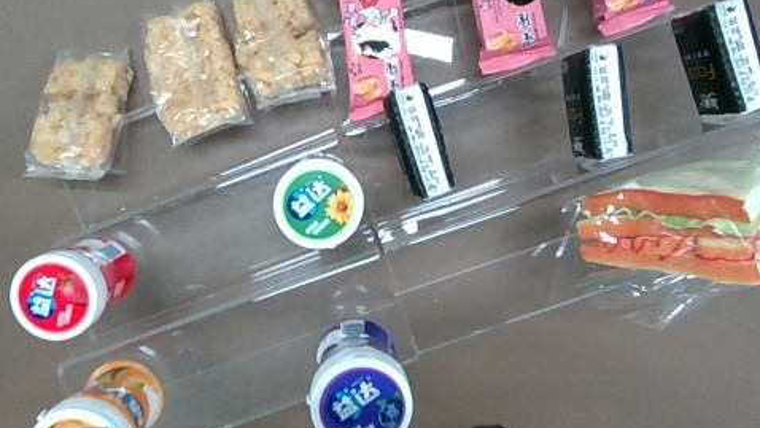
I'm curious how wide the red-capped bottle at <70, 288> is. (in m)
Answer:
0.051 meters.
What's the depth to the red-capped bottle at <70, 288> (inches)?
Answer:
14.9 inches.
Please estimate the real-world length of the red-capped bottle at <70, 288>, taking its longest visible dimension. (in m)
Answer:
0.092 meters.
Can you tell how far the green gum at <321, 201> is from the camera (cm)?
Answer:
37.5 centimeters.
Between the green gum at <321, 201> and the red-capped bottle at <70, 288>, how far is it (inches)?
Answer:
6.5 inches.
